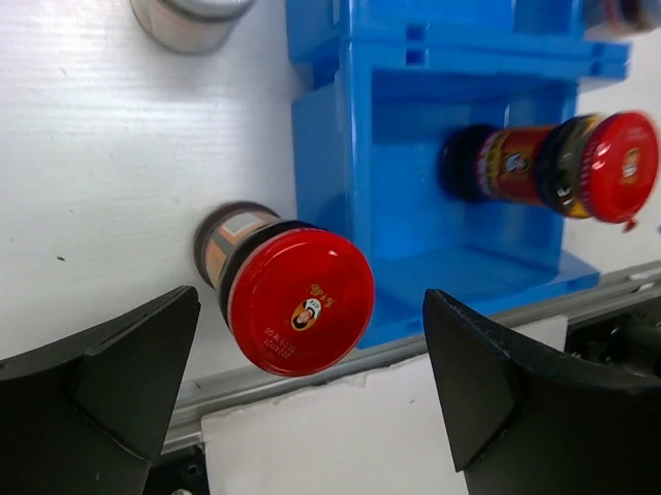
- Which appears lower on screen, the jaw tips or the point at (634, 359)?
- In the camera image, the point at (634, 359) appears lower than the jaw tips.
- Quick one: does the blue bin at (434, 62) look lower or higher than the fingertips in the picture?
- In the picture, the blue bin at (434, 62) appears higher than the fingertips.
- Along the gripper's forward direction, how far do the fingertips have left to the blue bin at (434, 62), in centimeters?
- 11.8 cm ahead.
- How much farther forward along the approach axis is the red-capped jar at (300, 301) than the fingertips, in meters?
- Roughly 0.009 m.
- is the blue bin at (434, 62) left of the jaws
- No.
